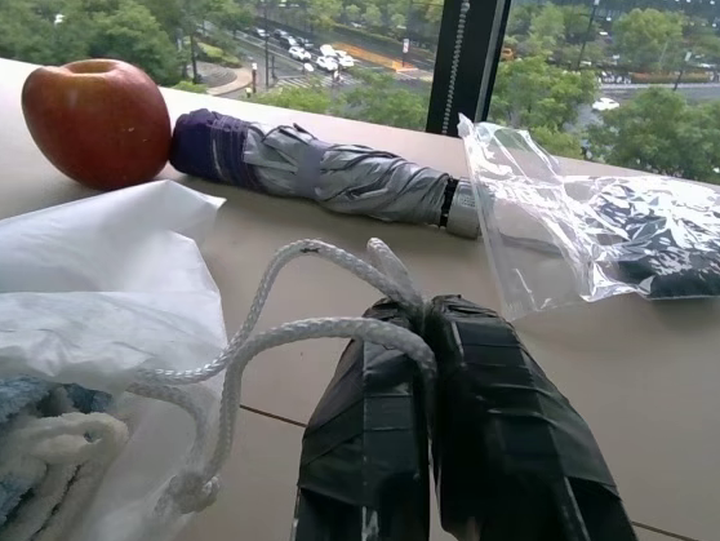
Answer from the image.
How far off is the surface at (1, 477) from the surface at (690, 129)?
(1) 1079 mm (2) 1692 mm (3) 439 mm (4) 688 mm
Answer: (1) 1079 mm
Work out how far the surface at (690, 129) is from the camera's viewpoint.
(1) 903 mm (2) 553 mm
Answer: (1) 903 mm
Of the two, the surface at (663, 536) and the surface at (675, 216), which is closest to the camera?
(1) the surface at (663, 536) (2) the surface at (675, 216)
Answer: (1) the surface at (663, 536)
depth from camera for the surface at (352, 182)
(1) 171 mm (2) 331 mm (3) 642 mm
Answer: (2) 331 mm
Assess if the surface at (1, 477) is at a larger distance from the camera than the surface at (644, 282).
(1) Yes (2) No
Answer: (2) No
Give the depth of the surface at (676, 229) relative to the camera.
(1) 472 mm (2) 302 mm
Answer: (2) 302 mm
